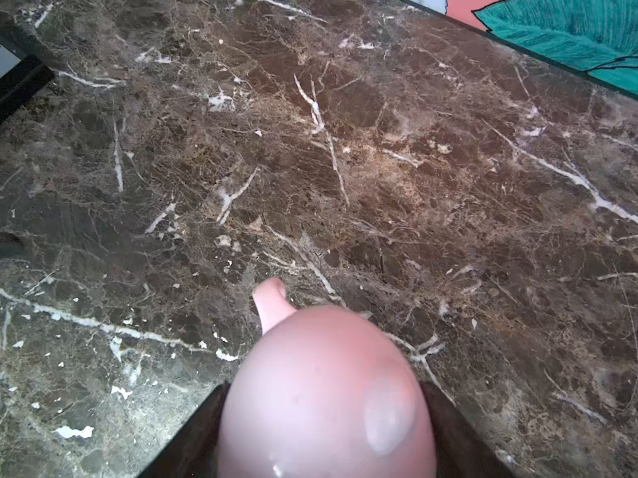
Input: How far ahead along the tool axis is the chessboard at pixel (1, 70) from the TCP? Use cm.
Output: 26.9 centimeters
Input: My fingers vs the chessboard: how far apart, left to right? Use cm.
Output: 34.1 centimeters left
Input: Which one, up or down in the camera frame, makes the tool point straight at the chessboard?
Output: Up
